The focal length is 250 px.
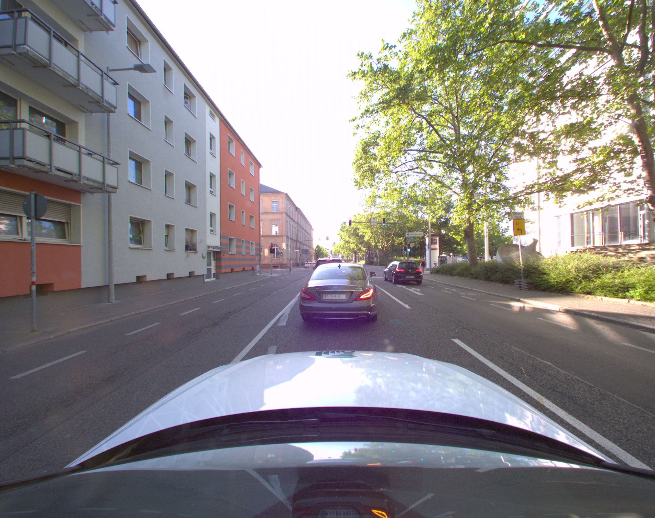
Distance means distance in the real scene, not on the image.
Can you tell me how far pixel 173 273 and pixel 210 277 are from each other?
4722 millimetres

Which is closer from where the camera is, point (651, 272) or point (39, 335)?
point (39, 335)

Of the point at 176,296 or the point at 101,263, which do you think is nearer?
the point at 101,263

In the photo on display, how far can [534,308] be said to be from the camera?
7.63 m

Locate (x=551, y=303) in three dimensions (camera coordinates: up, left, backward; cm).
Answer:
(-146, -710, -794)

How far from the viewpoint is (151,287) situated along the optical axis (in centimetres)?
1156

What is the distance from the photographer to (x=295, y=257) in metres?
54.2

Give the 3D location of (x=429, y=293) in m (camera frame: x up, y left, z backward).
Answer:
(-1.59, -4.40, -11.08)

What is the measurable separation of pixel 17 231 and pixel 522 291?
691 inches

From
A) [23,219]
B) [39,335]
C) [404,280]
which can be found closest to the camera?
[39,335]

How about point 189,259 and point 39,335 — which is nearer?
point 39,335

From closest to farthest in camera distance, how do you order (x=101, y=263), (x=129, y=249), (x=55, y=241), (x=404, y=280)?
1. (x=55, y=241)
2. (x=101, y=263)
3. (x=129, y=249)
4. (x=404, y=280)

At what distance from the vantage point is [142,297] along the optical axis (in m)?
10.5

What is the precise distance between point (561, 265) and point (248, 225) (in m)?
22.9

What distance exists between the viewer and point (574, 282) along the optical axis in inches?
354

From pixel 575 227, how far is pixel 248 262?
30.8m

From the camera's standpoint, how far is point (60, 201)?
759 cm

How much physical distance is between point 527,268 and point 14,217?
1857 cm

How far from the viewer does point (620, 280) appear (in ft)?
25.0

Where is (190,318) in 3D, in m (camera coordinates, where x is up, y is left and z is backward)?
(-1.71, 4.00, -6.94)

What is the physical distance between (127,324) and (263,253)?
38.9m

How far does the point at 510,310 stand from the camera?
7.16 meters

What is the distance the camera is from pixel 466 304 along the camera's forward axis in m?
8.18
